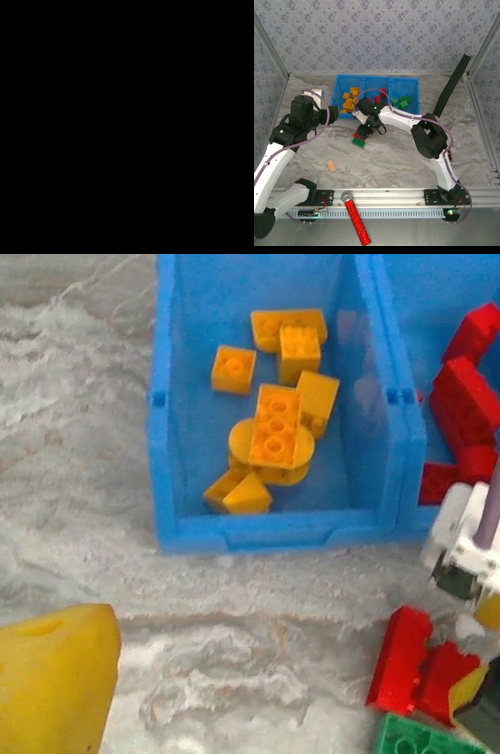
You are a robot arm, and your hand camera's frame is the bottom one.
**Question:** Suppose you drive the end effector forward by 95 millimetres. Would you still come up short of the blue tray at (273, 529)?
(A) No
(B) Yes
**Answer:** B

**Question:** State the lateral offset of the blue tray at (273, 529) with respect to the gripper tips.
(A) 24 millimetres to the left
(B) 24 millimetres to the right
**Answer:** A

